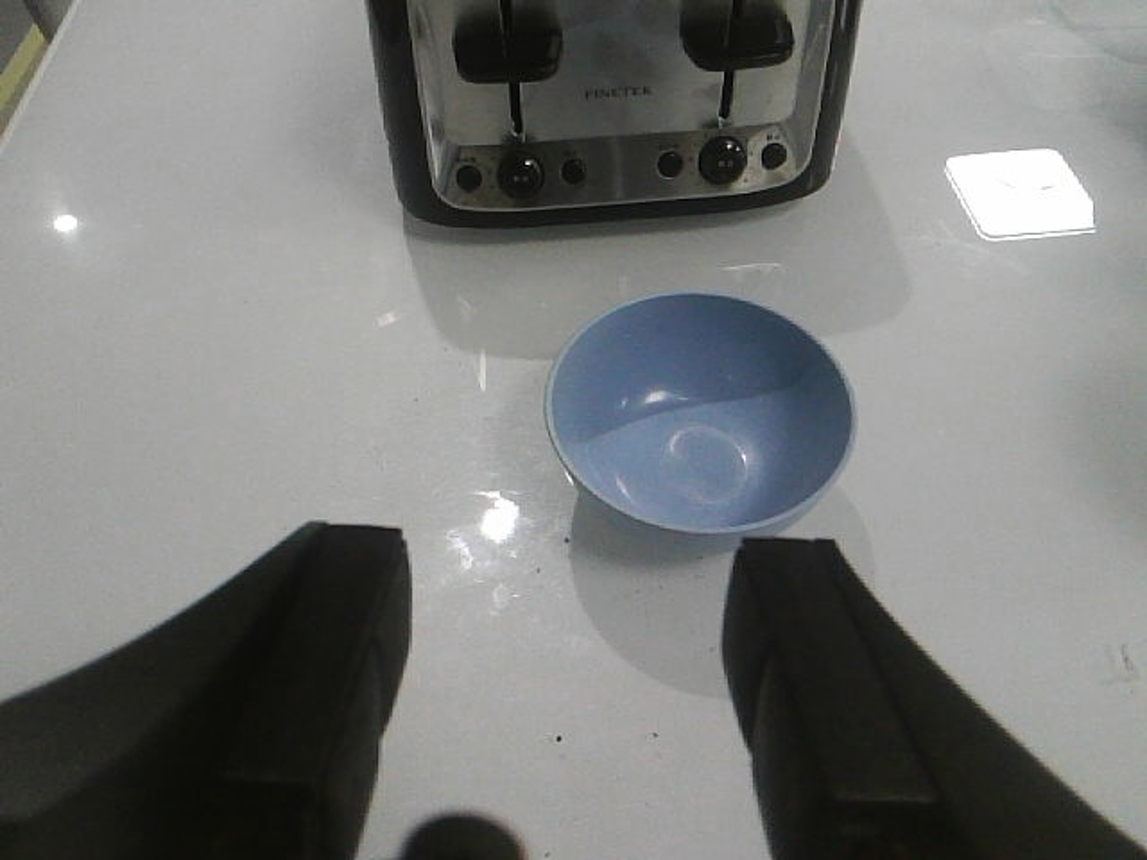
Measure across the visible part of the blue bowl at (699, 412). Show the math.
Physical size ~ 13.2 cm
Edges: (547, 413), (852, 413)
Apparent size = 852 - 547 = 305 px
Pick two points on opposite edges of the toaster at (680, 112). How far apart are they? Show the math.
Physical size ~ 25.3 cm
Edges: (384, 112), (841, 112)
Apparent size = 841 - 384 = 457 px
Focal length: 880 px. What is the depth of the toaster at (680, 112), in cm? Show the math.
Depth = focal length * physical size / apparent size = 880 * 25.3 / 457 = 48.7 cm
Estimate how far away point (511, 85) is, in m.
0.462
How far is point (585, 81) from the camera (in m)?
0.469
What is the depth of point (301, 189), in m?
0.580
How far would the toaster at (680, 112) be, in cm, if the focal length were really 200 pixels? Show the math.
Depth = focal length * physical size / apparent size = 200 * 25.3 / 457 = 11.1 cm
